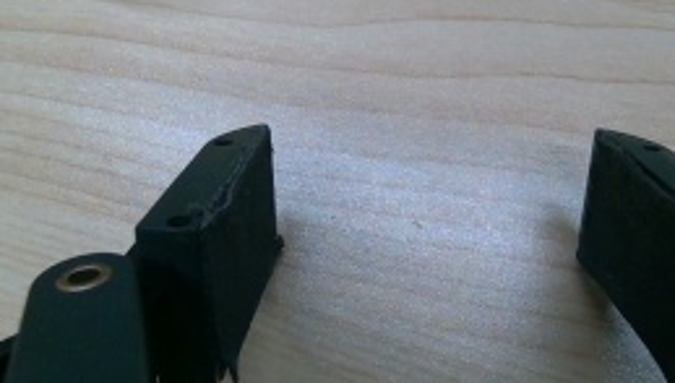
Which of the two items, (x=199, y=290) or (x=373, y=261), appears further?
(x=373, y=261)

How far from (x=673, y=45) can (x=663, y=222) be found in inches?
2.95

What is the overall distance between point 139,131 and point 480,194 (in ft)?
0.23

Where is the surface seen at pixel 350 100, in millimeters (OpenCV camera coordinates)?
(3, -20, 121)

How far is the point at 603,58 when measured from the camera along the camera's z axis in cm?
12.2

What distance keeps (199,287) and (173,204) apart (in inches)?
0.41

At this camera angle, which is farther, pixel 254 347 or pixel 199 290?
pixel 254 347

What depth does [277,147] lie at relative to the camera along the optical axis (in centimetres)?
11.8

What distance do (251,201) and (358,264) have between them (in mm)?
32

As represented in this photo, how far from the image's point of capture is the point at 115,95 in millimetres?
126

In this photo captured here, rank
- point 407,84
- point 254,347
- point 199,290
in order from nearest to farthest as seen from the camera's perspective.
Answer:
1. point 199,290
2. point 254,347
3. point 407,84

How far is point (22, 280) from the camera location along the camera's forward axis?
0.11 m

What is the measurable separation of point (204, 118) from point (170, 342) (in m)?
0.06

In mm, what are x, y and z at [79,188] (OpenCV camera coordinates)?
(-51, -1, 116)

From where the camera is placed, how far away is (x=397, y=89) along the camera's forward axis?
0.12m

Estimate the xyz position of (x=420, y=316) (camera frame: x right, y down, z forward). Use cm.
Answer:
(1.5, 2.2, 10.1)

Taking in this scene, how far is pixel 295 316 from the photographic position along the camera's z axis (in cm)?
10.3

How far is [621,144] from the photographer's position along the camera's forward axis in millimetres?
81

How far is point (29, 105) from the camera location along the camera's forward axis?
0.13 m

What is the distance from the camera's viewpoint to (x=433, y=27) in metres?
0.13

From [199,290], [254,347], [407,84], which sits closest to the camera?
[199,290]

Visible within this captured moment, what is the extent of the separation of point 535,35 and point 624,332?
68 millimetres

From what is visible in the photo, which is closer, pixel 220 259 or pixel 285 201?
pixel 220 259
